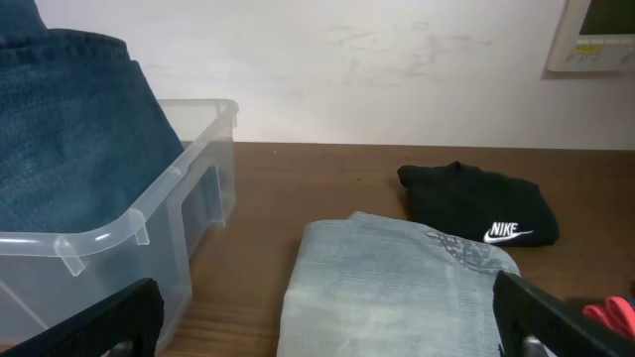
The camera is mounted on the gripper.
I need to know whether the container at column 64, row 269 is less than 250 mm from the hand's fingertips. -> Yep.
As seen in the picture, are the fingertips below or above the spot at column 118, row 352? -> Above.
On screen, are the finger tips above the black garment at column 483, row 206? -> Nope.
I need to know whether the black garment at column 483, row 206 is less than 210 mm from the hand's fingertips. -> Nope.
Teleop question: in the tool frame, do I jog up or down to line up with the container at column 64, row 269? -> Down.
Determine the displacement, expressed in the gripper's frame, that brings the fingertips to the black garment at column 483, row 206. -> Right by 201 mm; down by 120 mm; forward by 265 mm.
